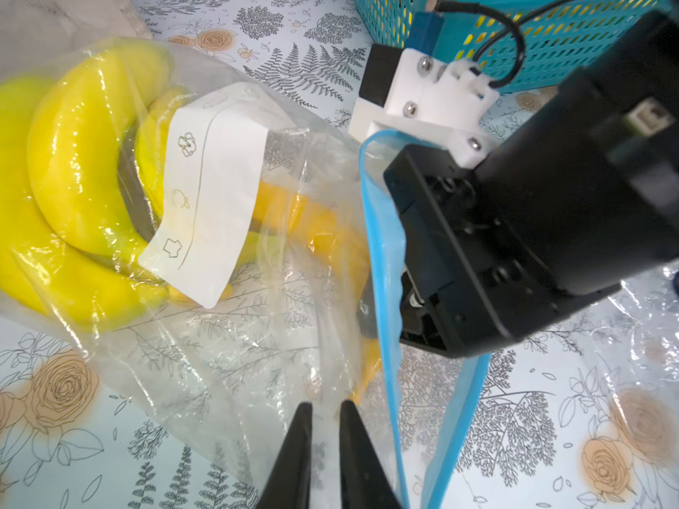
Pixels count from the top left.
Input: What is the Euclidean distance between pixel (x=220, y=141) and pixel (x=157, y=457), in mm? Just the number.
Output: 167
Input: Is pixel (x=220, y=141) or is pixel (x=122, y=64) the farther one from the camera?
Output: pixel (x=122, y=64)
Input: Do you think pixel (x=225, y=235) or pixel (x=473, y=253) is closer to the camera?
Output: pixel (x=473, y=253)
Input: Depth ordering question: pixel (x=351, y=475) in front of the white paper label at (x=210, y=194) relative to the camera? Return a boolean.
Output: True
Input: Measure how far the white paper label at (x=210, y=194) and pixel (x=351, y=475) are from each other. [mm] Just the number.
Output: 126
